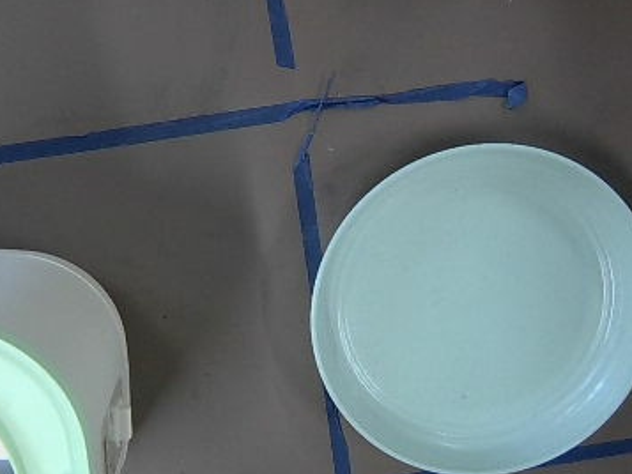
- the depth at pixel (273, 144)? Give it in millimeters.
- 461 millimeters
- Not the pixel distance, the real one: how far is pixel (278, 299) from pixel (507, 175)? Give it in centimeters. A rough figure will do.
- 15 centimeters
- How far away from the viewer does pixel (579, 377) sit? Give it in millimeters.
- 493 millimeters
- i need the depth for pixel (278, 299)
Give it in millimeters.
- 483 millimeters
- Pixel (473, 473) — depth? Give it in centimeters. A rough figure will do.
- 49 centimeters
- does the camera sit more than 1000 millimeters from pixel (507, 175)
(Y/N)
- N
